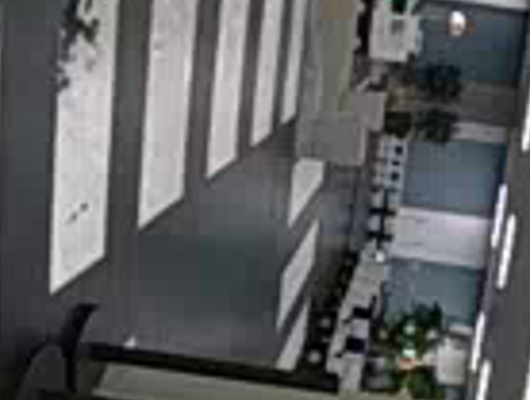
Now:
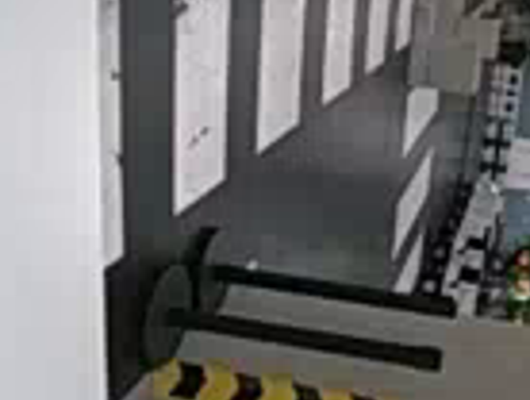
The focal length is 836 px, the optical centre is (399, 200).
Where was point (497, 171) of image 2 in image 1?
[382, 239]
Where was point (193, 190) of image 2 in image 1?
[70, 267]
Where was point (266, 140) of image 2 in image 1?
[148, 215]
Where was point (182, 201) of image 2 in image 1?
[58, 279]
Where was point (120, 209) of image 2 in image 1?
out of view
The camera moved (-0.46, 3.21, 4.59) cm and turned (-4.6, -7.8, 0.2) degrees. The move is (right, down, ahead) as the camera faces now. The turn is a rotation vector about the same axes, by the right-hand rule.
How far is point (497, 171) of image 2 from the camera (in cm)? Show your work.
Same point in image 1: (382, 239)
Lens distortion: small
Corrected for the turn = (382, 239) rotated by (4.6, 7.8, -0.2) degrees = (496, 172)
Disparity in x = 496 - 497 = -1 px, too small to triangulate
Depth by eye ≈ 1533.0 cm
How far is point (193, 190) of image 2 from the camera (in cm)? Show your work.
Same point in image 1: (70, 267)
Lens distortion: small
Corrected for the turn = (70, 267) rotated by (4.6, 7.8, -0.2) degrees = (196, 199)
Disparity in y = 199 - 190 = 9 px, too small to triangulate
Depth by eye ≈ 274.3 cm
